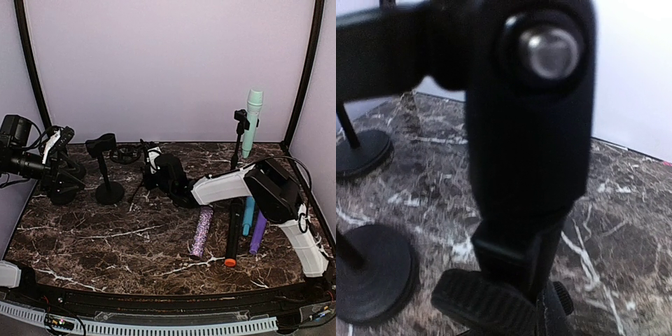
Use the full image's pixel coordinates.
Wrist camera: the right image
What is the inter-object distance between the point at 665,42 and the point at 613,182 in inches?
7.95

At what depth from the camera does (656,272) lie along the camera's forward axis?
0.18 metres

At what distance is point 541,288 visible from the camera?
7.5 centimetres

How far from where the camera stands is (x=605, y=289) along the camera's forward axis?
0.576ft

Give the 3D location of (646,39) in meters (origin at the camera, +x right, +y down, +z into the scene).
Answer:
(0.185, -0.171, 0.246)

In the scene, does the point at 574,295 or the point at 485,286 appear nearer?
the point at 485,286

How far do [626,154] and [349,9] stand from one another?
0.61 metres

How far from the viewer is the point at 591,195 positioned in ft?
0.85

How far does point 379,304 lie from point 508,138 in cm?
19.4

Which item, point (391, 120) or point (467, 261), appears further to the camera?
point (391, 120)

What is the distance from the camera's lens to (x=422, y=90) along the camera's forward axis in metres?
0.55

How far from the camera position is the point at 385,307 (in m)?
0.16

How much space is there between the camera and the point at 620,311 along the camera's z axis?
0.16 meters

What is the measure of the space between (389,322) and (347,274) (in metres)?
0.06

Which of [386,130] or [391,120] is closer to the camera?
[386,130]

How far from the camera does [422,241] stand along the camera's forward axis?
224 millimetres

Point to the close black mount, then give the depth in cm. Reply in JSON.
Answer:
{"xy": [526, 140], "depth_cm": 4.4}

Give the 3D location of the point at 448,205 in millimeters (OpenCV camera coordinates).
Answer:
(-62, 42, 258)
